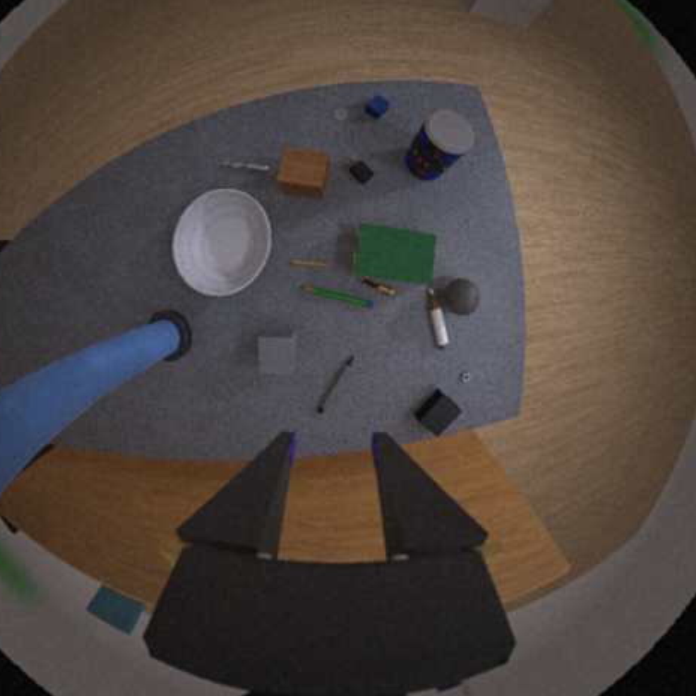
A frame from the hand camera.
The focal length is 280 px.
### Find the distance between the pencil near (339, 296) and the camera. Use millimetres. Roughly is fine. Number only.
408

### Judging from the image, how far is the ball near (462, 297) from the pencil near (339, 296), in millimetres? Roughly is fine. Number only.
179

### Compute the norm of the vector from pixel (536, 272) to the sponge near (395, 254). Use millimetres. Roughly is fine. Number only.
1120

### How far into the scene is the sponge near (395, 254), counting from the camera, in millimetres? Roughly is fine. Number only.
369

### What's the 3D distance the marker near (438, 323) to the bowl near (221, 242), in millimetres? Roughly is fine. Number only.
361

### What distance separates the bolt near (380, 287) from pixel (80, 530), in millimetres? Roughly is fine. Number only.
966

### In this picture, how far from the camera is the bolt near (380, 287), in millimetres? Roughly is fine. Number only.
405

### Between the pen near (335, 386) and the ball near (462, 297), which is nearer the lens?
ball

